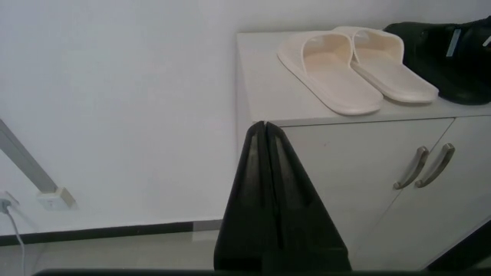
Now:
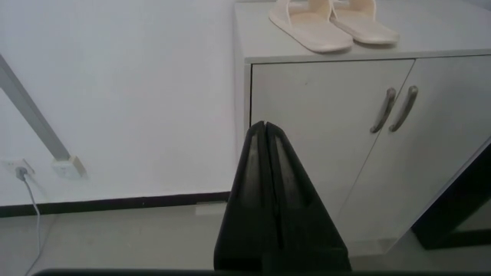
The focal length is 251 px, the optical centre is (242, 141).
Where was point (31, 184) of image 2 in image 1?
[15, 215]
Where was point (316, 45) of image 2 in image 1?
[340, 107]
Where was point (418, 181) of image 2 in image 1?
[440, 229]
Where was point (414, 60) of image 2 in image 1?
[453, 119]
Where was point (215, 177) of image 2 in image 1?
[214, 205]
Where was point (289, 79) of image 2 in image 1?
[305, 142]
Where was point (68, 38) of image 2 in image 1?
[49, 69]
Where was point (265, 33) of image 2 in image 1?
[275, 81]
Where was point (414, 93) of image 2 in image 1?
[450, 150]
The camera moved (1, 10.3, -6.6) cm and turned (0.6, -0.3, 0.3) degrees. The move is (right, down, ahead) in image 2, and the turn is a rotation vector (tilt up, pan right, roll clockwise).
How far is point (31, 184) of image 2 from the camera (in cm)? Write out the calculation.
In image 1: (15, 215)
Lens distortion: small
Without the rotation = (15, 215) rotated by (-0.6, 0.3, -0.3) degrees = (17, 219)
Parallax in y = 219 − 184 = 35 px
Pixels from centre = 219 − 141 = 78 px
Depth = (focal length × move down − pixels from centre × move ahead) / parallax = (251 × 10.3 − 78 × (-6.6)) / 35 = (2585.3 − (-514.8)) / 35 = 3100.1 / 35 = 88.6 cm
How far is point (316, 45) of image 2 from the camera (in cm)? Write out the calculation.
In image 1: (340, 107)
Lens distortion: small
Without the rotation = (340, 107) rotated by (-0.6, 0.3, -0.3) degrees = (341, 109)
Parallax in y = 109 − 45 = 64 px
Pixels from centre = 109 − 141 = -32 px
Depth = (focal length × move down − pixels from centre × move ahead) / parallax = (251 × 10.3 − (-32) × (-6.6)) / 64 = (2585.3 − 211.2) / 64 = 2374.1 / 64 = 37.1 cm
